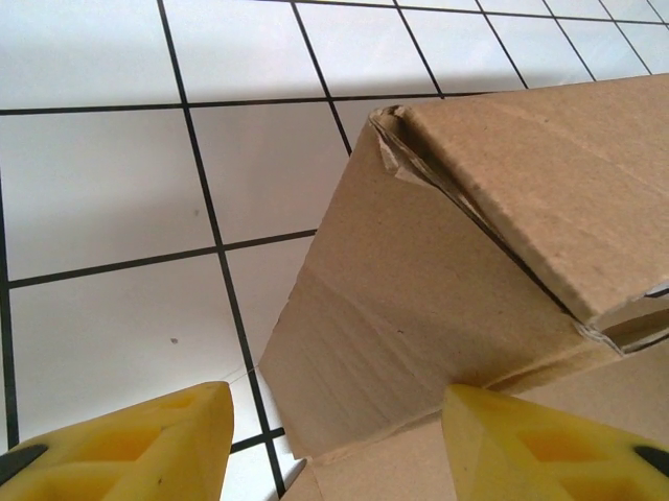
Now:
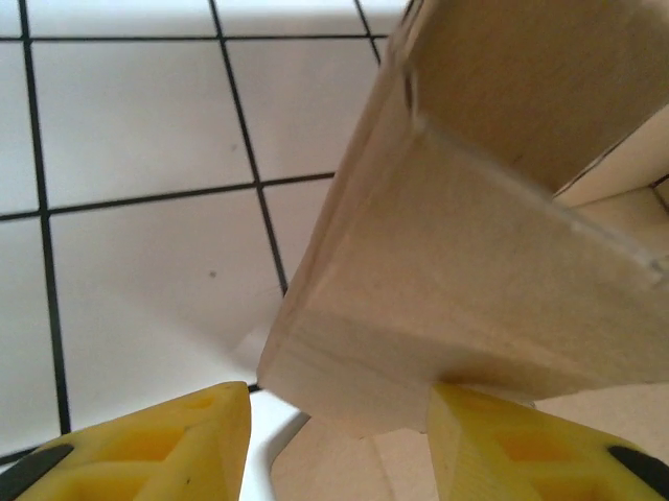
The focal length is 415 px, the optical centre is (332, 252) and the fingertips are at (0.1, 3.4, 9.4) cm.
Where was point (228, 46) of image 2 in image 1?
[191, 113]
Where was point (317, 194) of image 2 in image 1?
[280, 255]
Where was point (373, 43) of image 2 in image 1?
[333, 105]
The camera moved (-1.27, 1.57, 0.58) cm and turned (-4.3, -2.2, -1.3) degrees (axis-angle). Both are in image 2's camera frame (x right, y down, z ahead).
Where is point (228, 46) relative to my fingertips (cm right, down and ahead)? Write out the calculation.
In image 1: (191, 113)
Lens distortion: small
Corrected for the turn = (191, 113) rotated by (4.3, 2.2, 1.3) degrees = (208, 76)
Disparity in y = 76 − 46 = 30 px
Pixels from centre = 76 − 252 = -176 px
Depth = (focal length × move down − pixels from centre × move ahead) ÷ disparity = (415 × 1.57 − (-176) × 0.58) ÷ 30 = (651.55 − (-102.08)) ÷ 30 = 753.63 ÷ 30 = 25.1 cm
Right of the camera ≈ -6.4 cm
Down from the camera ≈ -12.6 cm
From the fingertips = (right, down, depth) − fingertips = (-6.4, -12.6, 25.1) − (0.1, 3.4, 9.4) = (-6.5, -16.0, 15.7) cm
Between the fingers? no
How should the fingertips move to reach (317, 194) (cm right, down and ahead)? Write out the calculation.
In image 1: (280, 255)
Lens distortion: small
Corrected for the turn = (280, 255) rotated by (4.3, 2.2, 1.3) degrees = (296, 223)
Disparity in y = 223 − 194 = 29 px
Pixels from centre = 223 − 252 = -29 px
Depth = (focal length × move down − pixels from centre × move ahead) ÷ disparity = (415 × 1.57 − (-29) × 0.58) ÷ 29 = (651.55 − (-16.82)) ÷ 29 = 668.37 ÷ 29 = 23.0 cm
Right of the camera = (x − centre x) × depth ÷ focal length = (317 − 332) × 23.0 ÷ 415 = -0.8 cm
Down from the camera = (y − centre y) × depth ÷ focal length = (194 − 252) × 23.0 ÷ 415 = -3.2 cm
From the fingertips = (right, down, depth) − fingertips = (-0.8, -3.2, 23.0) − (0.1, 3.4, 9.4) = (-0.9, -6.6, 13.6) cm
Between the fingers? no
